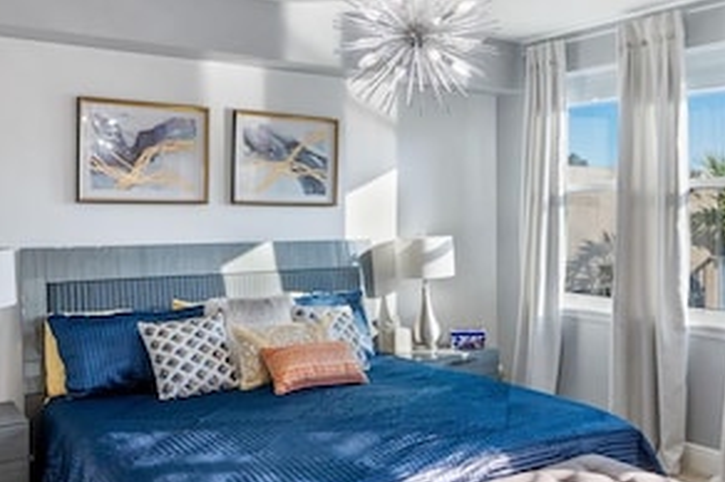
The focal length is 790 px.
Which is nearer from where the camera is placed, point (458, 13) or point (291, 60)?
point (458, 13)

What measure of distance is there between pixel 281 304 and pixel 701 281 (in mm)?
2329

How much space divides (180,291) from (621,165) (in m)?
2.57

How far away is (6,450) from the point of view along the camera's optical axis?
341cm

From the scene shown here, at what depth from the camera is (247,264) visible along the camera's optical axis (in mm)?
4485

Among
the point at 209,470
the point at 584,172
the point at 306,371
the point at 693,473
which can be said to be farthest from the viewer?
the point at 584,172

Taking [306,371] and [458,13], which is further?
[306,371]

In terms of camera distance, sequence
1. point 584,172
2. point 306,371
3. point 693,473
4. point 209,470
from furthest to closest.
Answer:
point 584,172
point 693,473
point 306,371
point 209,470

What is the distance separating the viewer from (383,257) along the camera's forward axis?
16.5ft

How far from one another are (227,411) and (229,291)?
3.96ft

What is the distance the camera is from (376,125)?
5.00 metres

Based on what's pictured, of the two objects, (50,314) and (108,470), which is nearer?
(108,470)

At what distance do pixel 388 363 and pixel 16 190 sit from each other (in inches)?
79.5

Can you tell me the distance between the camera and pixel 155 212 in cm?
429

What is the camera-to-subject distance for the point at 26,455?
11.3 feet

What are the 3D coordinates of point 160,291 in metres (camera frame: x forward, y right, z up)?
(4.19, -1.04, -0.26)

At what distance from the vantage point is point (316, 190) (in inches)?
187

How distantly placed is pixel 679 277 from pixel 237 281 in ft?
7.95

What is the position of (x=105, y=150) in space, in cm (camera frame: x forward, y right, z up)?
(411, -130, 47)

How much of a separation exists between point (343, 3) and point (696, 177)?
7.22 ft

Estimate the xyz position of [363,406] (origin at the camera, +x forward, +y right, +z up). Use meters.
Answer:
(3.33, 0.01, -0.68)

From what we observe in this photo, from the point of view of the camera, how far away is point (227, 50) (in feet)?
13.5

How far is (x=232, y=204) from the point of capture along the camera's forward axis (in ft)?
14.8
